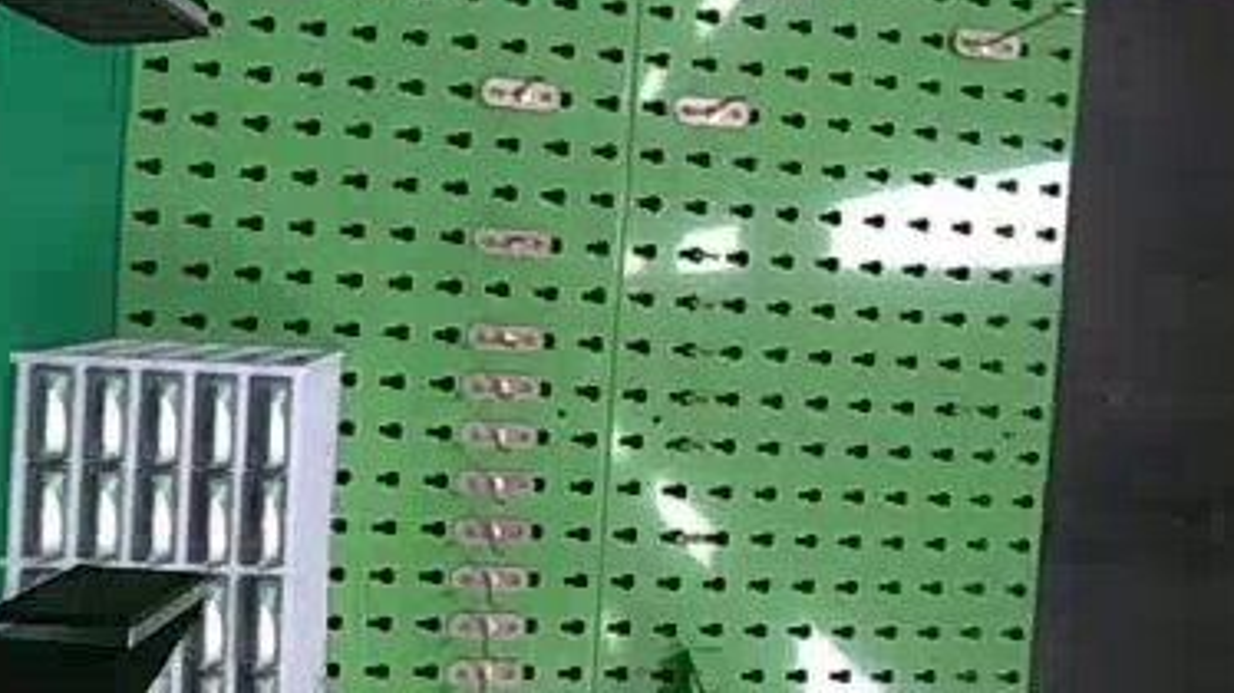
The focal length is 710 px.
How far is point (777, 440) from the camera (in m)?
0.76
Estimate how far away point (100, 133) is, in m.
0.65
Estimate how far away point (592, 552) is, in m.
0.74
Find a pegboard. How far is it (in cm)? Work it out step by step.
Pixel: (767, 288)
Opposite edges: (123, 297), (1057, 297)
Apparent span = 1057 − 123 = 934 px
Real span ≈ 98.1 cm
Depth = focal length × real span / apparent span = 710 × 98.1 / 934 = 74.6 cm
